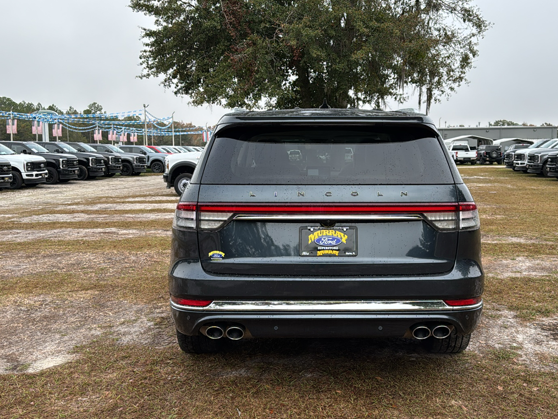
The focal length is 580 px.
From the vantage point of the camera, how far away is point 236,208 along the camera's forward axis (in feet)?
10.7

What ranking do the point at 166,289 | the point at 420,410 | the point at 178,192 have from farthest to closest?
the point at 178,192 > the point at 166,289 > the point at 420,410

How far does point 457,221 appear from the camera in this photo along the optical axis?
3.24 m

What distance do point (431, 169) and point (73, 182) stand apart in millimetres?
25722

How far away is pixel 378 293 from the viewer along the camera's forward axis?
317cm

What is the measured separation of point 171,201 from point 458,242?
13.5 metres

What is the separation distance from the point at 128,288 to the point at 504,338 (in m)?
3.68

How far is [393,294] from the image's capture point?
3171 millimetres

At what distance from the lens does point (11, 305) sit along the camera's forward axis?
18.1 ft

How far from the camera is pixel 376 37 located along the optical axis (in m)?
22.7

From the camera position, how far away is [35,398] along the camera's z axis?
3.47m

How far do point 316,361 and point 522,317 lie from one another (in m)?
1.96

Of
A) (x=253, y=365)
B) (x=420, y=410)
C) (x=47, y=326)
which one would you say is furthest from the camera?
(x=47, y=326)

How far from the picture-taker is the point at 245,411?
3209mm

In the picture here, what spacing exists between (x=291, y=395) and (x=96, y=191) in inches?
737

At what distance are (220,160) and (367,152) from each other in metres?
0.87

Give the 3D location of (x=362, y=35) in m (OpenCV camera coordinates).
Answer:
(3.39, -7.06, 23.46)

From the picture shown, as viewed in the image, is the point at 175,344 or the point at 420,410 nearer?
the point at 420,410

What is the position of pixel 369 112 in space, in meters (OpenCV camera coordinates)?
(0.60, -0.65, 3.85)

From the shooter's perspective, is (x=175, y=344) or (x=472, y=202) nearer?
(x=472, y=202)

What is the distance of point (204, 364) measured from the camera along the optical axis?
3.93 m

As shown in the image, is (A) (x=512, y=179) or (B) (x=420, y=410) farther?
(A) (x=512, y=179)

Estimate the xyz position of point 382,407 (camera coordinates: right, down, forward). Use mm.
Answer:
(575, 1102, 3218)
